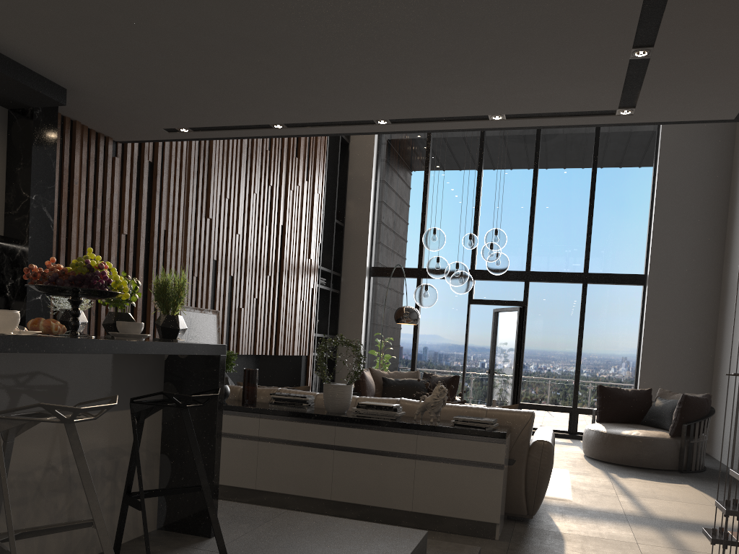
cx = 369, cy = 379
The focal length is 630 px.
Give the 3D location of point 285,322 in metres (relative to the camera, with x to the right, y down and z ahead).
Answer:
(-1.08, -0.73, 8.14)

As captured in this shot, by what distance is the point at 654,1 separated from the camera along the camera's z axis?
255 cm

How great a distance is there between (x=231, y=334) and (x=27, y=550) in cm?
465

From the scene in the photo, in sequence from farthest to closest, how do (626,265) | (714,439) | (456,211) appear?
(456,211), (626,265), (714,439)

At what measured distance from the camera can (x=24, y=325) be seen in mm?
4042

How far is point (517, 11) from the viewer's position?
2.68 m

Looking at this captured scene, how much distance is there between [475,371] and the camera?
27.7 meters

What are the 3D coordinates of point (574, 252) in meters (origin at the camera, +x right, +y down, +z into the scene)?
(3.15, -1.96, 9.68)

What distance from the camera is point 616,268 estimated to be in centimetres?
952

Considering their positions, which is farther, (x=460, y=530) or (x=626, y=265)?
(x=626, y=265)

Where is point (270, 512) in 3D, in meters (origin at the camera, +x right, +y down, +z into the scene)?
(-0.55, 0.73, 3.48)

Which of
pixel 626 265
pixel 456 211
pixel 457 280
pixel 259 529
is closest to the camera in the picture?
pixel 259 529

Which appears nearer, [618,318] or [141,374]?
[141,374]

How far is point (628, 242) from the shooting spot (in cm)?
946

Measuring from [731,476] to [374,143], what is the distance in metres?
8.22

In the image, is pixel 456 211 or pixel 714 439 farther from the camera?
pixel 456 211

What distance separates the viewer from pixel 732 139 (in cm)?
879

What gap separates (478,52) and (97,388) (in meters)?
2.36

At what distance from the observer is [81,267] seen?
8.41ft

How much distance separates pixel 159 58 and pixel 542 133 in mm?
7719

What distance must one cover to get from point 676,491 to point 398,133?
4.25 meters

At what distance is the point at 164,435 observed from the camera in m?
3.02

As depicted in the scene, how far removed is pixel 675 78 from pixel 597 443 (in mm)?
5035
